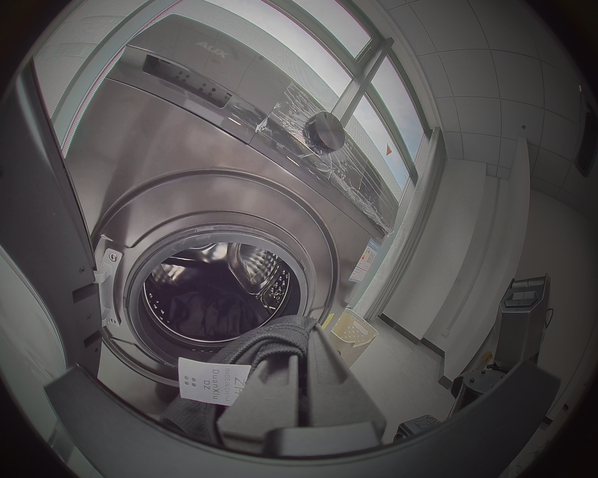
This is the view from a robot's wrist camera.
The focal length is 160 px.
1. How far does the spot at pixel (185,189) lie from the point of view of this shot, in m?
0.16
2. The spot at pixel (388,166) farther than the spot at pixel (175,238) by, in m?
1.39
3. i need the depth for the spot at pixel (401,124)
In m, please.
1.42
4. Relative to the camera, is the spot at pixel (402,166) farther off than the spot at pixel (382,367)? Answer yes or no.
yes
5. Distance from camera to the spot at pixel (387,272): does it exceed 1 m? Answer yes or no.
yes
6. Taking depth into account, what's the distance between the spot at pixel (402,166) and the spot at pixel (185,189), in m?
2.21
